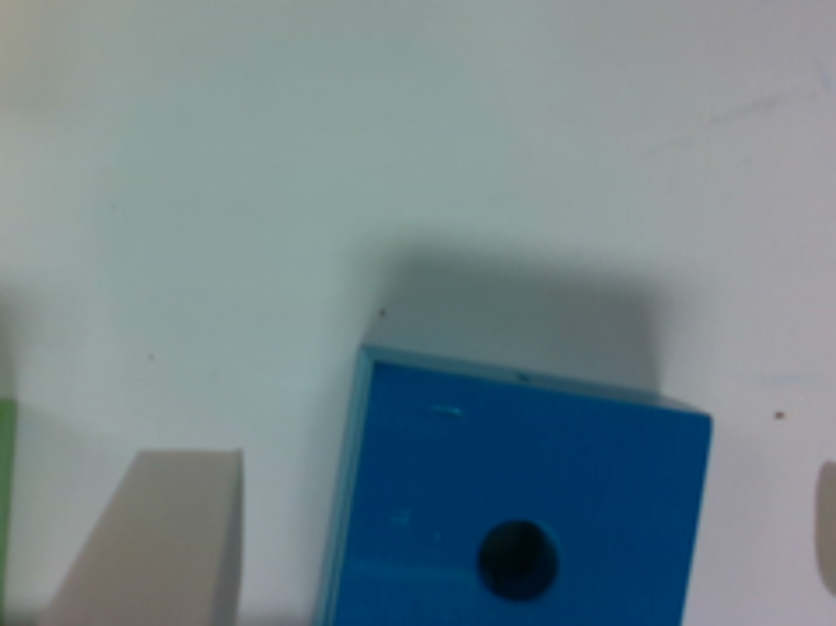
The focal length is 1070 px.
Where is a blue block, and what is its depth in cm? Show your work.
Location: (505, 498)
Opposite edges: (342, 485), (695, 540)
Apparent size = √((695 - 342)² + (540 - 485)²) = 357 px
True size ≈ 7.1 cm
Distance from the camera = focal length × true size / apparent size = 1070 × 7.1 / 357 = 21.3 cm
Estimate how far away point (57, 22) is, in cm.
24.2
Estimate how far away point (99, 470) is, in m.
0.241
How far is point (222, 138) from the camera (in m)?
0.243
